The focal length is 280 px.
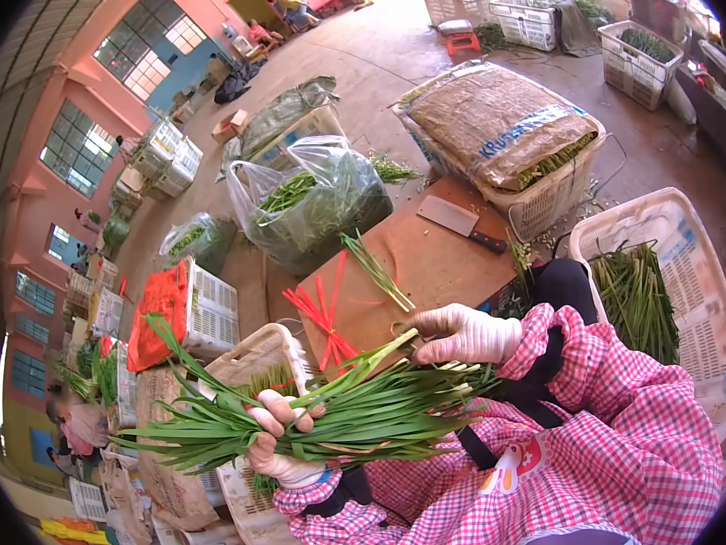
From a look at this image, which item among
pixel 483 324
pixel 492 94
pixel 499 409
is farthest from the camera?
pixel 492 94

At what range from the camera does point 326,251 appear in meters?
1.004

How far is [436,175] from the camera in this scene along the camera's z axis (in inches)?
46.78

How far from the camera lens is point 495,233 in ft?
2.104

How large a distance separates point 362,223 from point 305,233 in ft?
0.690

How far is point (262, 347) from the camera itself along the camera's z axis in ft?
2.703

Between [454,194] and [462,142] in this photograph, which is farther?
[454,194]

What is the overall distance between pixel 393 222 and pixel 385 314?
265mm

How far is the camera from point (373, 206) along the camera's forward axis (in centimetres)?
99.3

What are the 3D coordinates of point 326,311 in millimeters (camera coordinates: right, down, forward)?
(-102, 108, 773)

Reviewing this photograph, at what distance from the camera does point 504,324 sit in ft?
0.928

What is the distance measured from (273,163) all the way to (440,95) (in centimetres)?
95.8

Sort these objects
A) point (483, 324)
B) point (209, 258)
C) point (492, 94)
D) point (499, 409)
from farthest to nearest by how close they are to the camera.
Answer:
point (209, 258), point (492, 94), point (499, 409), point (483, 324)

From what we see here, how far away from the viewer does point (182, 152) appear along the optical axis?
2651 millimetres

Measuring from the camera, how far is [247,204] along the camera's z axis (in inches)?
40.09

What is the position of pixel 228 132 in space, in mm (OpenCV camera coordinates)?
(-1405, -1439, 2399)

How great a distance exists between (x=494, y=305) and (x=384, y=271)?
326 millimetres

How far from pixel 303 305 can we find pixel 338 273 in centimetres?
14.2

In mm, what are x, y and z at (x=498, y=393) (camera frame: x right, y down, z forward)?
(873, 789, 1535)

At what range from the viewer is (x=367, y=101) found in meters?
1.753

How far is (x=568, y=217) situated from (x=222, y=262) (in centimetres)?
180.2

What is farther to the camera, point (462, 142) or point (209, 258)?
point (209, 258)
